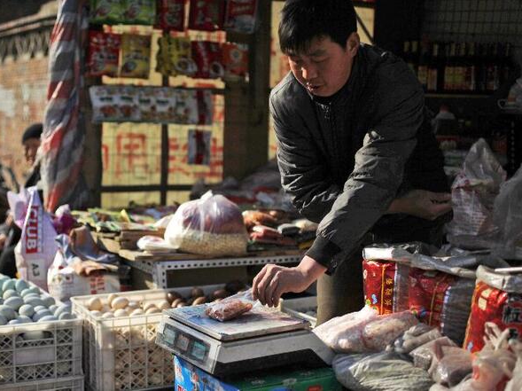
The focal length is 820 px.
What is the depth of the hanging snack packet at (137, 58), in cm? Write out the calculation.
Edge pixels: (135, 33), (135, 78)
Physical span ≈ 39.4 cm
Span in the image = 78 - 33 = 45 px
Depth = focal length * physical span / span in the image = 820 * 39.4 / 45 = 718.0 cm
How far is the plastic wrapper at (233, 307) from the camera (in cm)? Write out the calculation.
Edge pixels: (206, 314), (253, 297)
Physical span ≈ 15.9 cm
Span in the image = sqrt((253 - 206)^2 + (314 - 297)^2) = 50 px
Depth = focal length * physical span / span in the image = 820 * 15.9 / 50 = 260.8 cm
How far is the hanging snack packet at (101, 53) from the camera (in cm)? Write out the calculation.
Edge pixels: (101, 30), (101, 75)
Physical span ≈ 38.0 cm
Span in the image = 75 - 30 = 45 px
Depth = focal length * physical span / span in the image = 820 * 38.0 / 45 = 692.4 cm
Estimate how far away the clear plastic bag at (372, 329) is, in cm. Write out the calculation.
Edge pixels: (326, 345), (412, 312)
Physical span ≈ 28.2 cm
Span in the image = sqrt((412 - 326)^2 + (345 - 312)^2) = 92 px
Depth = focal length * physical span / span in the image = 820 * 28.2 / 92 = 251.3 cm
